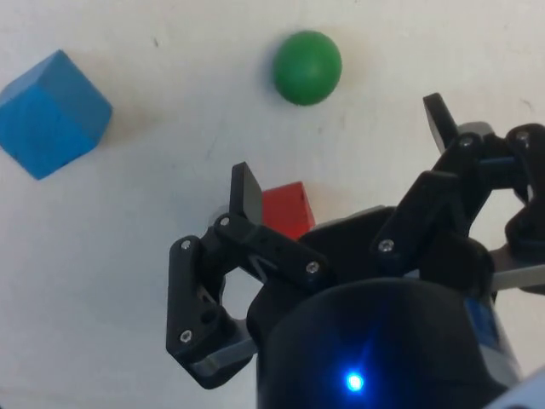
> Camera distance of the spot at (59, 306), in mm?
475 millimetres
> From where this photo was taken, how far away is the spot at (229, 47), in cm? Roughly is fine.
33 centimetres
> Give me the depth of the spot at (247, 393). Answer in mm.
582 millimetres
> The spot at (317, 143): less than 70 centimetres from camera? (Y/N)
Y
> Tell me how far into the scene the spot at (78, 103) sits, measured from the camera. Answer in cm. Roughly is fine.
32 centimetres
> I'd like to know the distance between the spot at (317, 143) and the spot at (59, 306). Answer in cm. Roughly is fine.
28 centimetres
